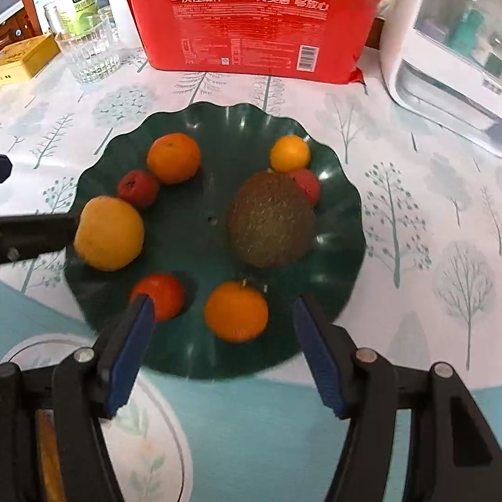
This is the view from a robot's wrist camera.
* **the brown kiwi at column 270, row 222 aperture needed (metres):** 0.055
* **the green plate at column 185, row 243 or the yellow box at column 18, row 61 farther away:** yellow box
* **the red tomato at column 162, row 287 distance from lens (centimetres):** 18.1
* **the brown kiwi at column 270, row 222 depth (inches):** 6.6
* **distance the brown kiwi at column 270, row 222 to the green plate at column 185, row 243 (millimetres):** 80
